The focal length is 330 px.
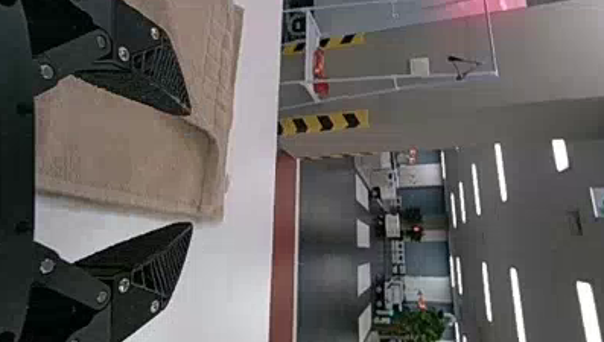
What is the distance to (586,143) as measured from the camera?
3.019 m

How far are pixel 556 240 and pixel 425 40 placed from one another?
3.204 metres

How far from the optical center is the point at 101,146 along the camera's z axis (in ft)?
0.883

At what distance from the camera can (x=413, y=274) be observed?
13.699 metres

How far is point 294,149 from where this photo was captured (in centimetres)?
287.0

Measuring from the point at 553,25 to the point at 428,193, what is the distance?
40.822 ft

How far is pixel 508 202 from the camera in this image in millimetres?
5594

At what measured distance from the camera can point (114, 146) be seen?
0.925 ft

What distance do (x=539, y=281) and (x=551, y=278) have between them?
471mm

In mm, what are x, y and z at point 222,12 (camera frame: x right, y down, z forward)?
(-111, -223, 463)

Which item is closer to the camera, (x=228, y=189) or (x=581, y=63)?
(x=228, y=189)

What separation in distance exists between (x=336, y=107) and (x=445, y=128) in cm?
78.8

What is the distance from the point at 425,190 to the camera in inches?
541.32

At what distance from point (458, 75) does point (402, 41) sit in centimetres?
63.7

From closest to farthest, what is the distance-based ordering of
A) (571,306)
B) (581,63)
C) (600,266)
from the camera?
(581,63)
(600,266)
(571,306)

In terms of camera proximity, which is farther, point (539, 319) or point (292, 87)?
point (539, 319)

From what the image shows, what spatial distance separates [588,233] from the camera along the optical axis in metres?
3.100

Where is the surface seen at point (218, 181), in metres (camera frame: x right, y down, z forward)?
(-0.104, 0.013, 0.414)

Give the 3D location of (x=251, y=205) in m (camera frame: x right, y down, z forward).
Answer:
(-0.080, 0.056, 0.532)

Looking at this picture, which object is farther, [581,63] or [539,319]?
[539,319]

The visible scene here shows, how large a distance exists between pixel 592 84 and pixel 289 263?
2.545 metres

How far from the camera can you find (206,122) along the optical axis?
37.9cm

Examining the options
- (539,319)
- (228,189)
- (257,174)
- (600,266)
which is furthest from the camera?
(539,319)
